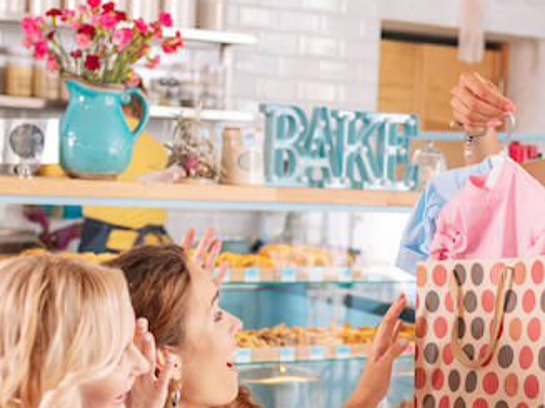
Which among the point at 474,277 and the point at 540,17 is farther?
the point at 540,17

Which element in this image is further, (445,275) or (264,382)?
(264,382)

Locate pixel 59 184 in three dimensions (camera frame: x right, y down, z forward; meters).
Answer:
(-0.53, -0.05, 3.08)

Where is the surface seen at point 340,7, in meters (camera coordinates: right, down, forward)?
(0.43, -1.21, 7.42)

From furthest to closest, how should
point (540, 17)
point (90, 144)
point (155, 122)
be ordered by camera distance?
point (540, 17) > point (155, 122) > point (90, 144)

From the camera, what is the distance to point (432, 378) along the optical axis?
2.06 metres

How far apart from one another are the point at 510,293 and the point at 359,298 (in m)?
1.62

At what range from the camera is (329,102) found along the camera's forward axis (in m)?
7.38

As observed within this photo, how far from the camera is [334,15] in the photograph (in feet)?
24.3

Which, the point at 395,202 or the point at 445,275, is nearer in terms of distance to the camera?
the point at 445,275

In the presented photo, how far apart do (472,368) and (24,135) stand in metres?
1.66

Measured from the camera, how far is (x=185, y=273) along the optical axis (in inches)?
83.1

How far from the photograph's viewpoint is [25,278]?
1726mm

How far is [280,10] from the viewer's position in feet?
23.8

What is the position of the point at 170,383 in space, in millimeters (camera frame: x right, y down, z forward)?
(-173, 308, 2037)

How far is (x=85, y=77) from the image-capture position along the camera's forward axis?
316cm

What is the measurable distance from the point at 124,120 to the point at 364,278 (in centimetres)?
84

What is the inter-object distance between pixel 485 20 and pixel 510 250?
19.7ft

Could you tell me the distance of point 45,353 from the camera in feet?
5.62

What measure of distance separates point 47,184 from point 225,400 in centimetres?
118

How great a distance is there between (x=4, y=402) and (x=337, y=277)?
1859 mm

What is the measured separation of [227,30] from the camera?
6.88 meters

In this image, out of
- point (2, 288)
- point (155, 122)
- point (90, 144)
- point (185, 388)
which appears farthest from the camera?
point (155, 122)
